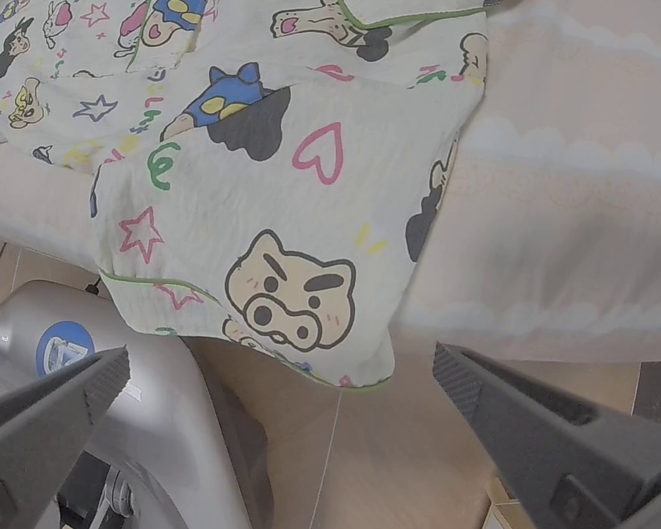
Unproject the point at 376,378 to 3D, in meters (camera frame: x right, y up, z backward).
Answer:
(0.019, -0.046, -0.132)

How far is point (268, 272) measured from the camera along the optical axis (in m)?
0.122

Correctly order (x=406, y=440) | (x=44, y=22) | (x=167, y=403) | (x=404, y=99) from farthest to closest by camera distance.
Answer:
(x=406, y=440) > (x=167, y=403) > (x=44, y=22) > (x=404, y=99)

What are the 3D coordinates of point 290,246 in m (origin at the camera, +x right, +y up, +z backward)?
(-0.015, 0.006, -0.120)

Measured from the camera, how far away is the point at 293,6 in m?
0.121

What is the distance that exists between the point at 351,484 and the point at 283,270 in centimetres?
55.4

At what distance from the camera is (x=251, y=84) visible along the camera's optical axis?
12.0 cm

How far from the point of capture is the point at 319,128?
0.384 ft

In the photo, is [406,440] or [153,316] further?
[406,440]

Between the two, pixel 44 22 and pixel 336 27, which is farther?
pixel 44 22

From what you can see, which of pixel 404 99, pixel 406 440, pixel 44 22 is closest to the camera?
pixel 404 99

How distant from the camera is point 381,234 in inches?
4.63

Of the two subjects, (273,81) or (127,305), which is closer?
(273,81)

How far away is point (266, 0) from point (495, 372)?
0.174 m

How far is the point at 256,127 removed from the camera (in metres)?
0.119

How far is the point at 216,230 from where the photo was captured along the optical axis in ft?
0.394

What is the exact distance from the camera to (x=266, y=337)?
0.127m

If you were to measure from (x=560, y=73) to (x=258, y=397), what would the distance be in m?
0.563

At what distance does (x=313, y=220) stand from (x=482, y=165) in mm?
75

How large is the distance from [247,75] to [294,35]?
29 mm

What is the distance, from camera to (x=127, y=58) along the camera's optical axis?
0.446 feet

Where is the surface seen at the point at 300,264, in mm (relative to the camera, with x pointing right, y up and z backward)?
(-11, 0, -120)

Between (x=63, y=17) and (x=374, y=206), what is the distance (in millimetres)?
269
